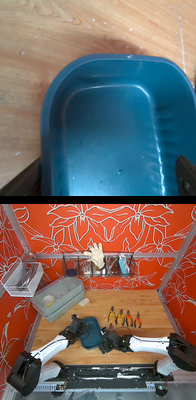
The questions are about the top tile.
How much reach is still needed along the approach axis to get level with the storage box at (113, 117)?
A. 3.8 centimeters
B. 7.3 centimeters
B. 7.3 centimeters
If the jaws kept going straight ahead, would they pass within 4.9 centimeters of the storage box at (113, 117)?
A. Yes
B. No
A. Yes
